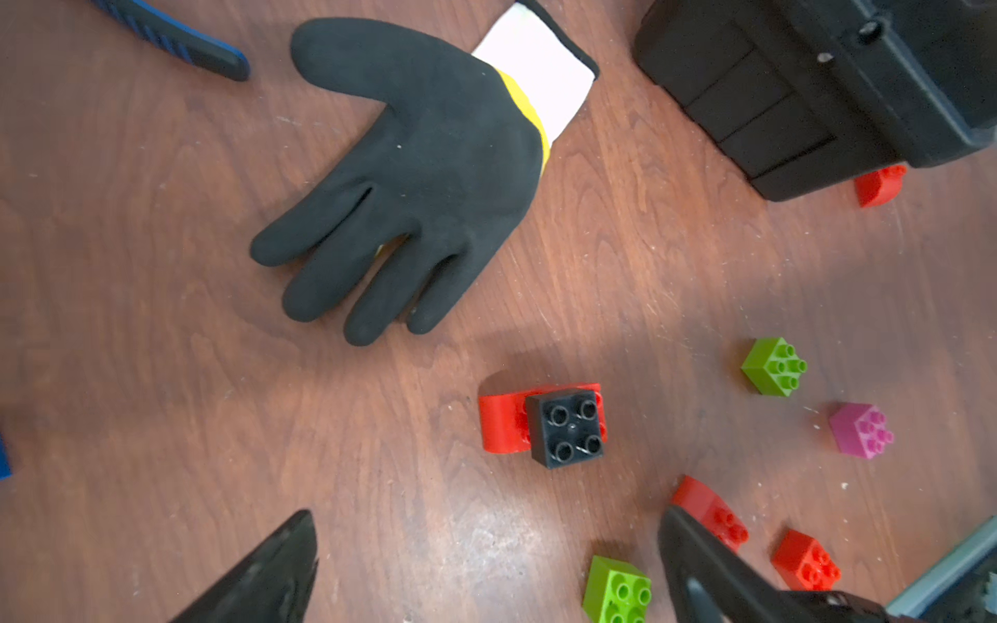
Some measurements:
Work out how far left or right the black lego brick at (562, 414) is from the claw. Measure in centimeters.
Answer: Just about 3.5 cm right.
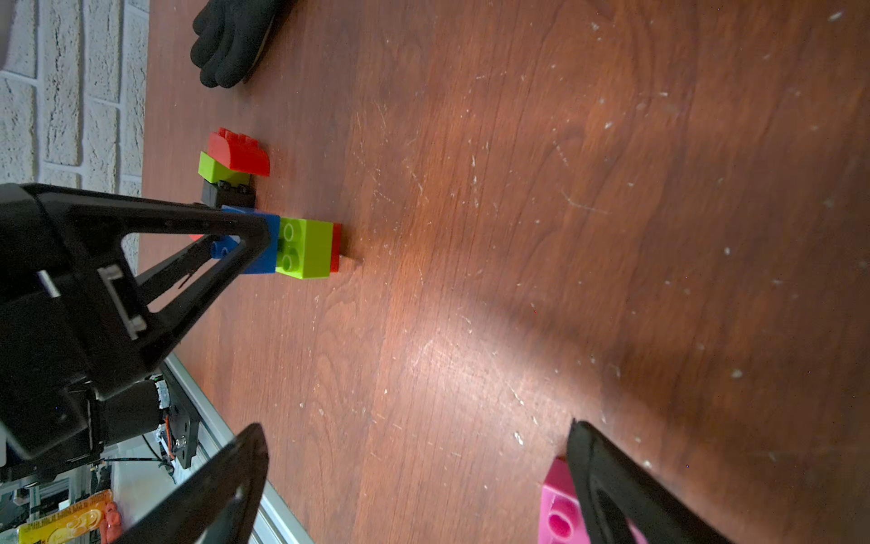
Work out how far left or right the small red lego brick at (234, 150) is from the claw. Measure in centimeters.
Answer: Just about 14.8 cm left.
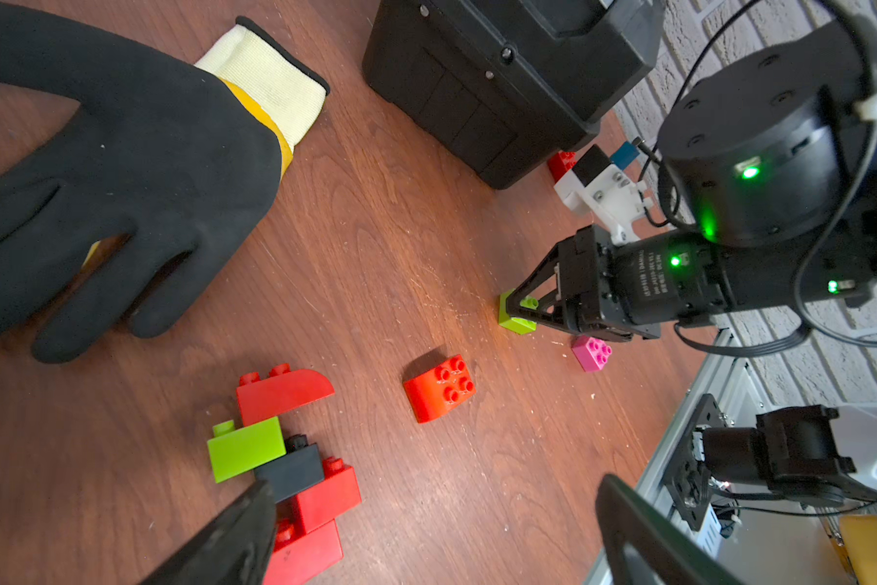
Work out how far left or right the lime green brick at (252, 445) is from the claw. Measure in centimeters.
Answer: Just about 9.3 cm left.
